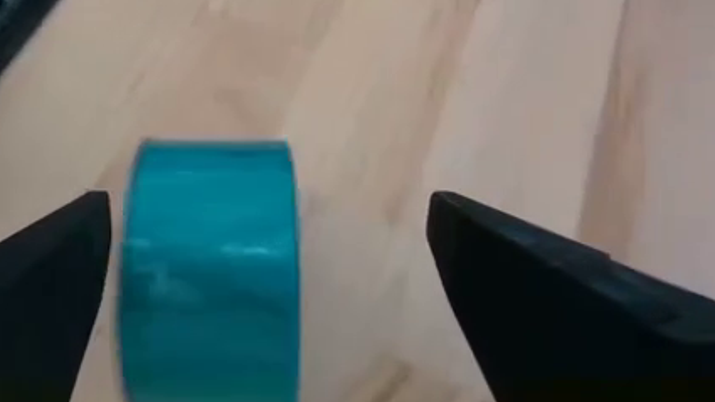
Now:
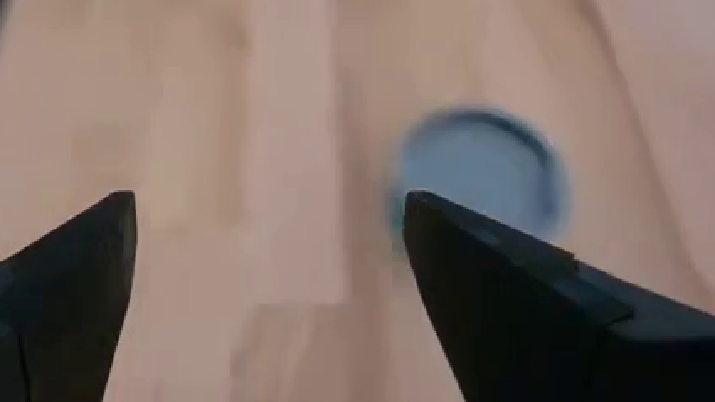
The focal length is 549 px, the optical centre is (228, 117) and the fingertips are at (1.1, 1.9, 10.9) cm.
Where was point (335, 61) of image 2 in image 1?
[618, 46]
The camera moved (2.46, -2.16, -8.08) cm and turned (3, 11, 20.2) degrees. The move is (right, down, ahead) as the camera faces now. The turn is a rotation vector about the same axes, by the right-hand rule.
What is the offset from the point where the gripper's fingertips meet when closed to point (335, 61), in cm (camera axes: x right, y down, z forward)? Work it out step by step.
Same point in image 1: (618, 46)
Lens distortion: small
Without the rotation = (618, 46) rotated by (-3, -11, -20.2) degrees = (439, -19)
Disparity in x = 439 - 335 = 104 px
Pixels from centre = 439 - 228 = 211 px
Depth = (focal length * move right - pixels from centre * move ahead) / disparity = (549 * 2.46 - 211 * (-8.08)) / 104 = (1350.54 - (-1704.88)) / 104 = 3055.42 / 104 = 29.4 cm
Right of the camera = (x - centre x) * depth / focal length = (335 - 228) * 29.4 / 549 = 5.7 cm
Down from the camera = (y - centre y) * depth / focal length = (61 - 117) * 29.4 / 549 = -3.0 cm
From the fingertips = (right, down, depth) - fingertips = (5.7, -3.0, 29.4) - (1.1, 1.9, 10.9) = (4.6, -4.9, 18.5) cm
Would the fingertips close on that exact spot? no
